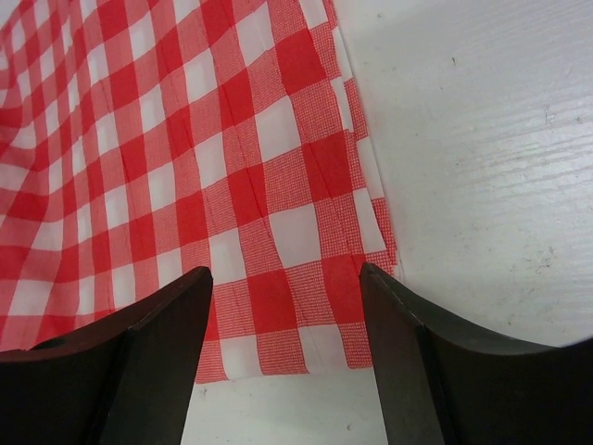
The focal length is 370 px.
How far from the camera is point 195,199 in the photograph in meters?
0.248

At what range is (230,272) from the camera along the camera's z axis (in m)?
0.228

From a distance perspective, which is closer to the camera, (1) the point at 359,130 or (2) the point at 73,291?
(1) the point at 359,130

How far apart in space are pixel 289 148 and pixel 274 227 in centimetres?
4.6

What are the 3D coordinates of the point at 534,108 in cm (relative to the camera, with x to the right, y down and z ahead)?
(9.6, -4.7, 14.7)

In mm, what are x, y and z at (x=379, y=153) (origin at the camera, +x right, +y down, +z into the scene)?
(40, -35, 181)

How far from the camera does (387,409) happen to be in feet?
0.355

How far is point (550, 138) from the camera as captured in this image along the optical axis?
0.472ft

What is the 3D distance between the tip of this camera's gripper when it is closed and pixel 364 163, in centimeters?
7.2

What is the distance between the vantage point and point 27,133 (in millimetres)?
407

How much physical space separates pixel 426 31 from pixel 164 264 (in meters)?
0.218

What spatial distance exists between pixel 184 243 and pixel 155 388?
16.9cm

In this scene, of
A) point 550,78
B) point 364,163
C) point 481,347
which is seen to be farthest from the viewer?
point 364,163

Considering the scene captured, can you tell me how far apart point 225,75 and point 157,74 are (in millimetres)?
73

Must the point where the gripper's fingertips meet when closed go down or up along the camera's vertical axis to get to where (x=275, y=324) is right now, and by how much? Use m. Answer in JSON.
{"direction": "down", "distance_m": 0.037}

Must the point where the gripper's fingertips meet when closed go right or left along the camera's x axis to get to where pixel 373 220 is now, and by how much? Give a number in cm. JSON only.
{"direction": "right", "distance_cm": 4.2}

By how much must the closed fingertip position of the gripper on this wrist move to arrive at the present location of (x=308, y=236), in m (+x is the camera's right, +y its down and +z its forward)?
(0.010, -0.013, 0.049)

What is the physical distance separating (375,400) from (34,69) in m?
0.479

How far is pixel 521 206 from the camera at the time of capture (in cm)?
14.8

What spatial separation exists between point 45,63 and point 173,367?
0.431m

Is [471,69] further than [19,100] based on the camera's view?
No

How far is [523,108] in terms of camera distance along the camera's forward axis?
149mm

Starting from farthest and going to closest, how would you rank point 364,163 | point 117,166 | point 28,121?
point 28,121
point 117,166
point 364,163

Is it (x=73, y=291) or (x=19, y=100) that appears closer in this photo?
(x=73, y=291)

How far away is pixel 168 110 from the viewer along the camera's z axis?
267 millimetres

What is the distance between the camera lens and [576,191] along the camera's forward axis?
13.8 cm

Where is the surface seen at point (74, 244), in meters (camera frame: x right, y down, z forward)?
(-0.208, 0.018, 0.338)
